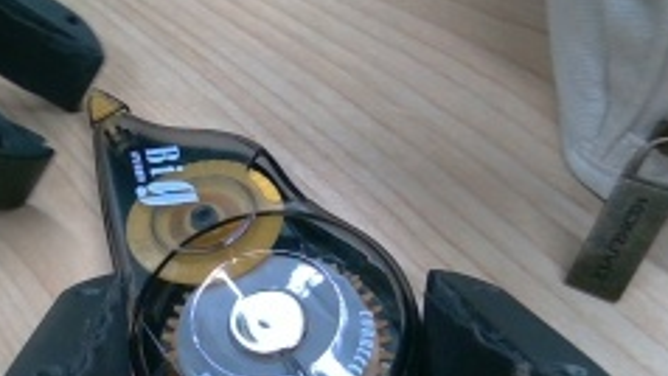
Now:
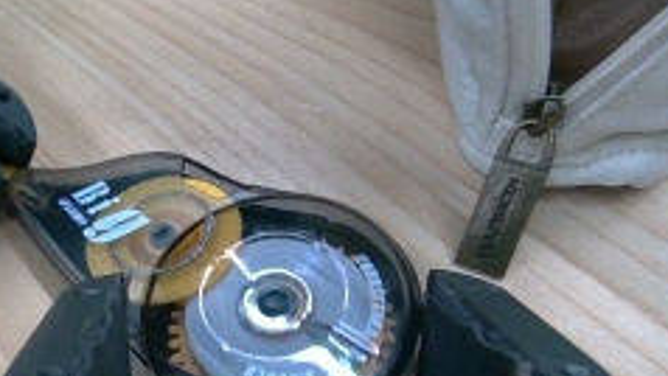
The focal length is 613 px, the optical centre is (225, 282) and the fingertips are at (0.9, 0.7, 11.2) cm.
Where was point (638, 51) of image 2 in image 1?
out of view
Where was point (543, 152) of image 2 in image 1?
out of view
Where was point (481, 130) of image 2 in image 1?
[600, 145]
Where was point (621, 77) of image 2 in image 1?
out of view
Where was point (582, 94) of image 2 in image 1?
out of view
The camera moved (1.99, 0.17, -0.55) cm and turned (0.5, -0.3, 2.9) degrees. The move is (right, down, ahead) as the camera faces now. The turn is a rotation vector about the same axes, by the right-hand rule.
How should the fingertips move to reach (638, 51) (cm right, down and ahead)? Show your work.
Match in image 1: out of view, so can't triangulate
Depth by eye ≈ 9.4 cm
Right of the camera = (x - centre x) · depth / focal length = (638 - 225) · 9.4 / 613 = 6.3 cm
Down from the camera = (y - centre y) · depth / focal length = (51 - 282) · 9.4 / 613 = -3.5 cm
Offset = (right, down, depth) - fingertips = (6.3, -3.5, 9.4) - (0.9, 0.7, 11.2) = (5.4, -4.2, -1.8) cm
Between the fingers? no
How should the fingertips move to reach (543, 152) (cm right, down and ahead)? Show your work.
Match in image 1: out of view, so can't triangulate
Depth by eye ≈ 11.0 cm
Right of the camera = (x - centre x) · depth / focal length = (543 - 225) · 11.0 / 613 = 5.7 cm
Down from the camera = (y - centre y) · depth / focal length = (152 - 282) · 11.0 / 613 = -2.3 cm
Offset = (right, down, depth) - fingertips = (5.7, -2.3, 11.0) - (0.9, 0.7, 11.2) = (4.8, -3.0, -0.2) cm
Between the fingers? no
